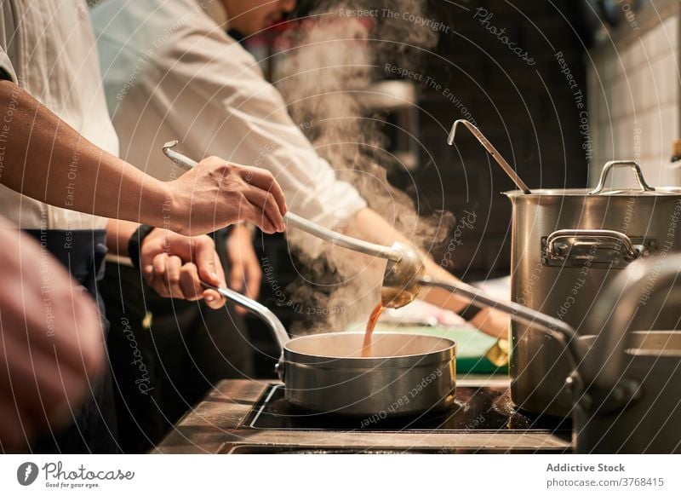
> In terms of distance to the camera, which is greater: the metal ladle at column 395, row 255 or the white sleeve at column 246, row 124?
The white sleeve
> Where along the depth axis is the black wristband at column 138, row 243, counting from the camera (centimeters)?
147.1 centimeters
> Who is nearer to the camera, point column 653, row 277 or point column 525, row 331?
Point column 653, row 277
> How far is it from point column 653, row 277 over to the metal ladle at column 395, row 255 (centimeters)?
32.0 centimeters
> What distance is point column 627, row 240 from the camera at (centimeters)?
108.8 centimeters
